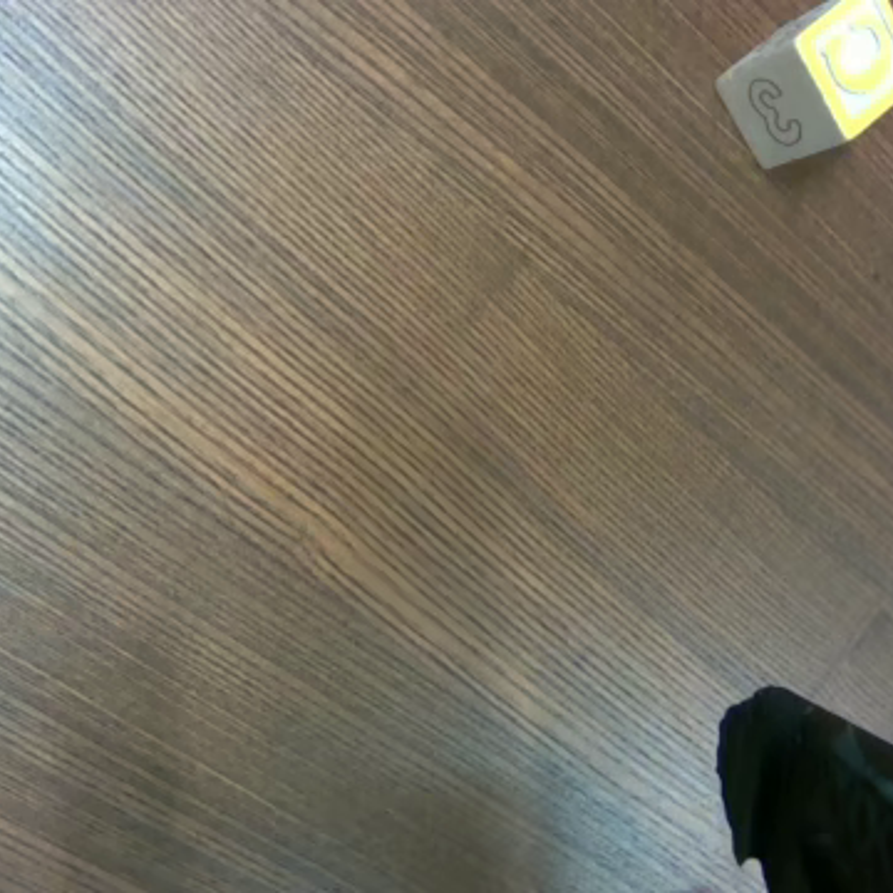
the yellow-faced cube located at (832, 73) vertical alignment error from the tool axis, hand camera = 69 mm up
the yellow-faced cube located at (832, 73) sideways correction = 119 mm right
